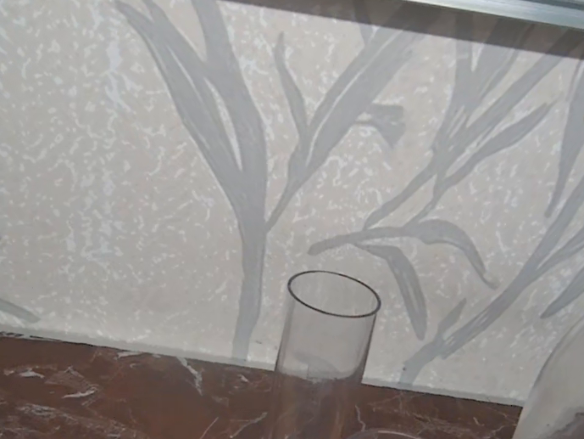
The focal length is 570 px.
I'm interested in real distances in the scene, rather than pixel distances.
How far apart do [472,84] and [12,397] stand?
53.0 cm

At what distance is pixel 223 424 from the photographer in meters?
0.54

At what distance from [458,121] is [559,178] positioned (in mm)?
127

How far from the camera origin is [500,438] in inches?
24.39

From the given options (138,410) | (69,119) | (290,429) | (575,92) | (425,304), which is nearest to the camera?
(290,429)

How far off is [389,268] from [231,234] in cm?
18.1

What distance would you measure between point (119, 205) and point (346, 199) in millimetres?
244

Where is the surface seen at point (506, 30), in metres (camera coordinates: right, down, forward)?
(0.195, -0.161, 0.588)

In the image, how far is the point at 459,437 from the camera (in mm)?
604

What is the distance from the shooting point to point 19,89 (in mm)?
554

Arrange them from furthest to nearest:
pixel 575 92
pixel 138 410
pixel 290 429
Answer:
pixel 575 92 > pixel 138 410 > pixel 290 429

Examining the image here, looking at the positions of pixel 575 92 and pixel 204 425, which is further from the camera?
pixel 575 92

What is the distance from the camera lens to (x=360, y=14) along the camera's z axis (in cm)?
56.9

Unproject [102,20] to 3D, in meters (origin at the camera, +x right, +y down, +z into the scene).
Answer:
(-0.184, -0.175, 0.544)

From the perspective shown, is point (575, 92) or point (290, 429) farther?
point (575, 92)

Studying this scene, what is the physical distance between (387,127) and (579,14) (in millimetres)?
178

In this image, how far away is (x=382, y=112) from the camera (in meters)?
0.60

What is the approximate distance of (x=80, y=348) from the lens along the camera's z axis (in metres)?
0.60

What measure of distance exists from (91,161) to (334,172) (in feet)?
0.84

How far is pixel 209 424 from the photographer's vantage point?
1.760 ft

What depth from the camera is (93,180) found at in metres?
0.59

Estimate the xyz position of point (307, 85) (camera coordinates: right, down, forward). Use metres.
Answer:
(0.010, -0.121, 0.585)

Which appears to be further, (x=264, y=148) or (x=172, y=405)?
(x=264, y=148)
